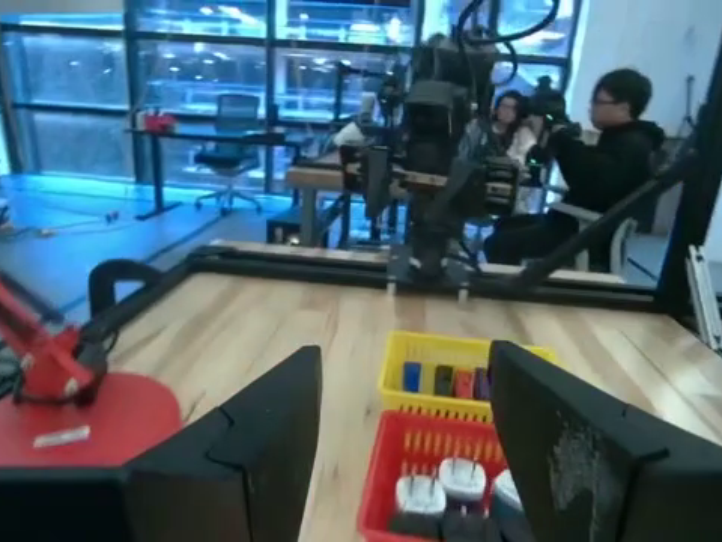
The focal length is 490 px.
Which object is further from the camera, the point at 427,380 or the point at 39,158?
the point at 39,158

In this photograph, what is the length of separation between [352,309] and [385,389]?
0.282 meters

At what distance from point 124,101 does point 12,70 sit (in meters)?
1.032

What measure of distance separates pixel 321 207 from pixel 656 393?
2.122 meters

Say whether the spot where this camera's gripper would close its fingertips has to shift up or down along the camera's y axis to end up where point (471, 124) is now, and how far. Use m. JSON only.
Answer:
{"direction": "up", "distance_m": 0.163}

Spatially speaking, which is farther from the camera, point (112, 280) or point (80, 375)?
point (112, 280)

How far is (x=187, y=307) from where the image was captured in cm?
63.5

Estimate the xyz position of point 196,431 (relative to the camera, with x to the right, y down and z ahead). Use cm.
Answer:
(-2.2, 2.2, 6.6)

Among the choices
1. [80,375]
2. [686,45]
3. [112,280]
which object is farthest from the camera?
[686,45]

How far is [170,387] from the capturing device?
0.456 metres

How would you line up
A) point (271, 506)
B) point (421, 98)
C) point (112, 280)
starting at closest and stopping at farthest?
point (271, 506) → point (421, 98) → point (112, 280)

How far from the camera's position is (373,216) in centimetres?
45.6

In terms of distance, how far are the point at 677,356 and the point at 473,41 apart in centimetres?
44.6

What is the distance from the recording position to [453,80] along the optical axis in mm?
478

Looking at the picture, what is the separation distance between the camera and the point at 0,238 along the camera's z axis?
12.160ft

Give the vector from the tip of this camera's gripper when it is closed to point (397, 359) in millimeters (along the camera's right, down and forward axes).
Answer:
(24, 63, 349)

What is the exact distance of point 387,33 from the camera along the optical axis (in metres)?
4.085

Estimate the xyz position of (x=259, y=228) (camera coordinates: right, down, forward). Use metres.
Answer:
(-0.846, -0.357, 4.074)

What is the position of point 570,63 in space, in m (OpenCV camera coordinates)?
(1.642, -1.619, 3.784)

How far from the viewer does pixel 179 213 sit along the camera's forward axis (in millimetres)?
4617

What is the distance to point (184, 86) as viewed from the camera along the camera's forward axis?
4364 millimetres

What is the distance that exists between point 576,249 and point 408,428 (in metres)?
0.486

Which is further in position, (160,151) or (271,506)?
(160,151)

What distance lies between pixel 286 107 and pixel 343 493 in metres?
4.330

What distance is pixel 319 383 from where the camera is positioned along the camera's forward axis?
94mm

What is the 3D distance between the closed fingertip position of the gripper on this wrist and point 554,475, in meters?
0.040

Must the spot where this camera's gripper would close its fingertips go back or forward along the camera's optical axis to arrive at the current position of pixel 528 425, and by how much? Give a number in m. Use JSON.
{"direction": "back", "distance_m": 0.025}
